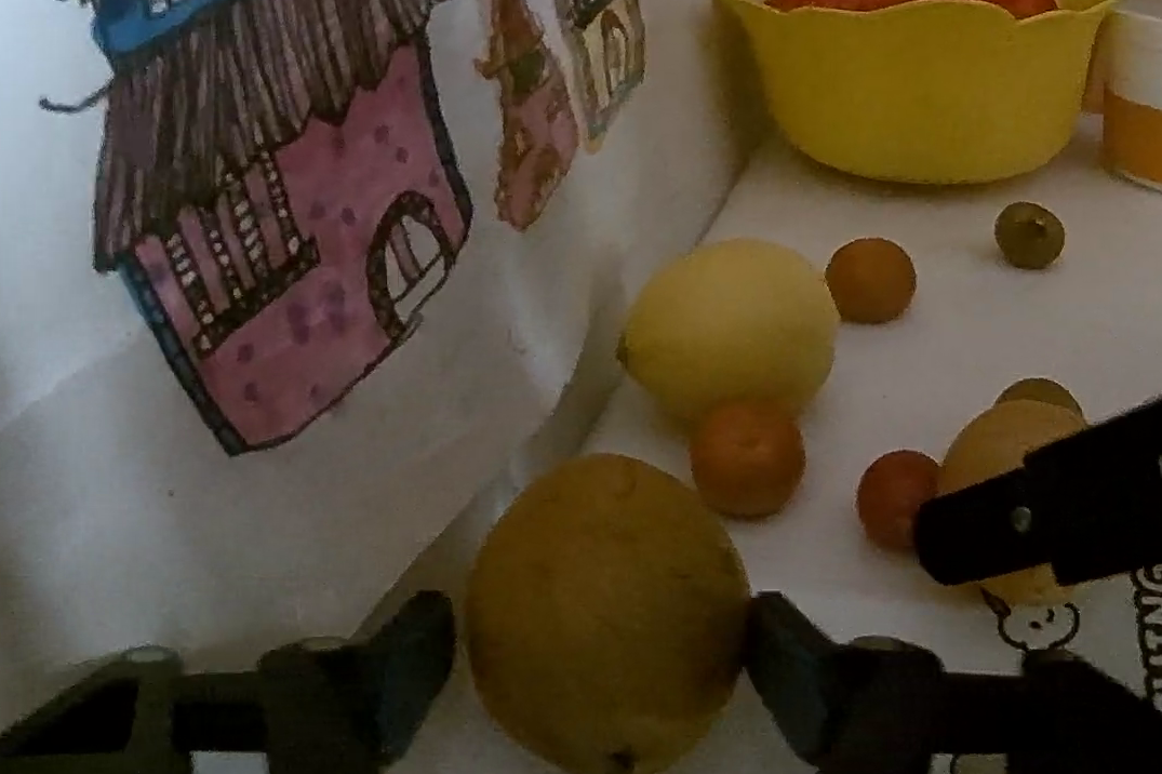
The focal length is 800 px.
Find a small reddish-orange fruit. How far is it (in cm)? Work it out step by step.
Position in the image: (748, 446)
Endpoints: (748, 400), (748, 518)
Span in the image = 518 − 400 = 118 px
Real span ≈ 3.1 cm
Distance from the camera = focal length × real span ÷ span in the image = 800 × 3.1 ÷ 118 = 21.0 cm
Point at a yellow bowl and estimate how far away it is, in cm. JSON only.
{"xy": [922, 90], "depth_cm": 30.5}
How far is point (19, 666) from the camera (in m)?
0.082
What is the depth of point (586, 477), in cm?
14.9
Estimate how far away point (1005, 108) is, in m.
0.303
